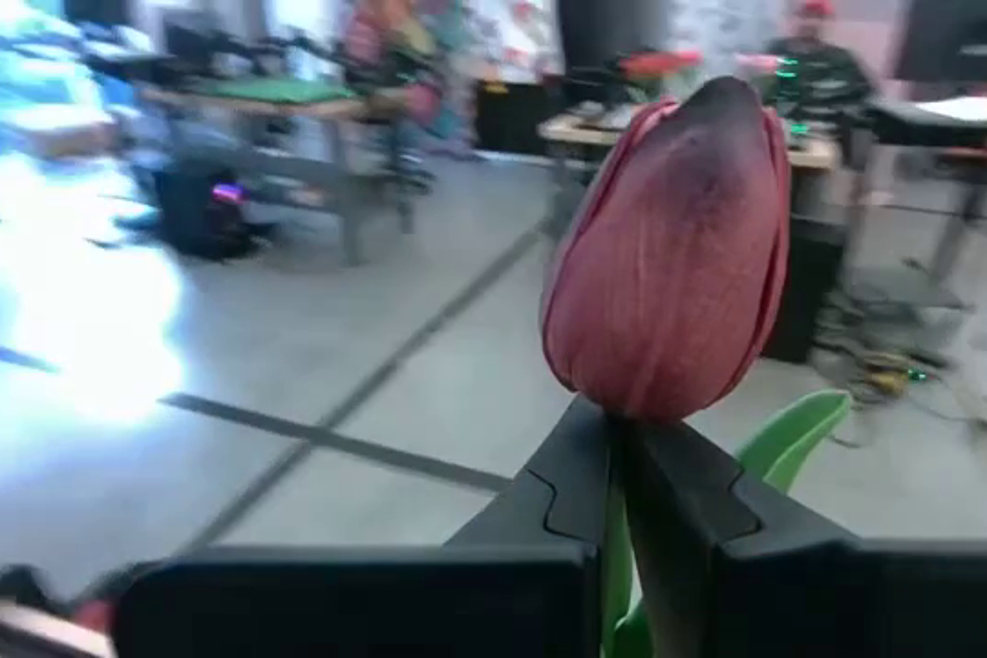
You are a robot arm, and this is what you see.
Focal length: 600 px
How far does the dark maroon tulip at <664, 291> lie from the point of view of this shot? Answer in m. 0.087 m.
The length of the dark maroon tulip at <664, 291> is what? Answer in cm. 5.2 cm.
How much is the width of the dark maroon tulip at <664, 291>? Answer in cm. 3.4 cm.
